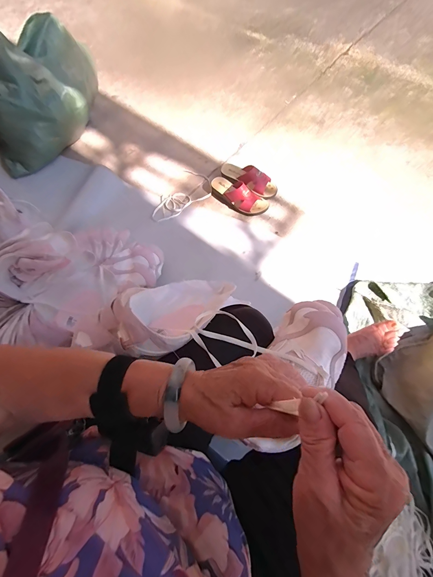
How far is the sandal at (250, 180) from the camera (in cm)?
104.7
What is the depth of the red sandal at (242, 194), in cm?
100.6
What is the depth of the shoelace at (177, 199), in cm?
106.0
